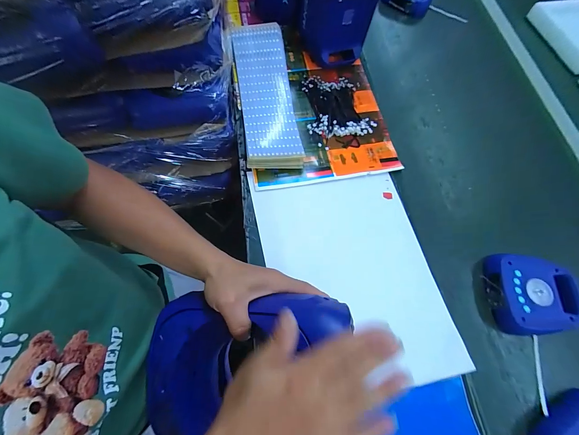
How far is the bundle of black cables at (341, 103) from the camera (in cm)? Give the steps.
Endpoints: (307, 125), (378, 125)
Actual size ≈ 19.1 cm
Size in the image = 378 - 307 = 71 px
Focal length ≈ 270 px
Depth = focal length * actual size / size in the image = 270 * 19.1 / 71 = 72.6 cm
